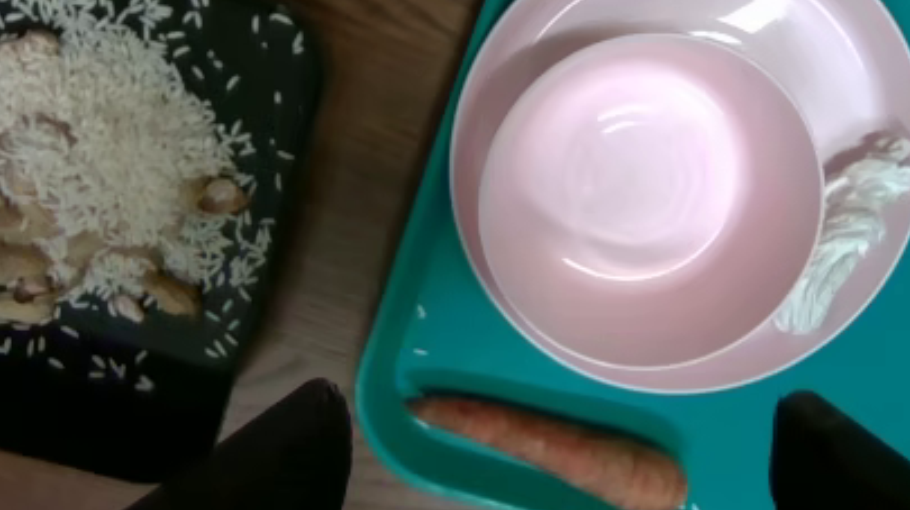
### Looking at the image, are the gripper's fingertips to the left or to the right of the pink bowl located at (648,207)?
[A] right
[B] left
B

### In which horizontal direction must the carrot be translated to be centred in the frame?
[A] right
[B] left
B

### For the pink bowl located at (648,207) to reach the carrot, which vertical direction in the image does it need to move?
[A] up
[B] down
B

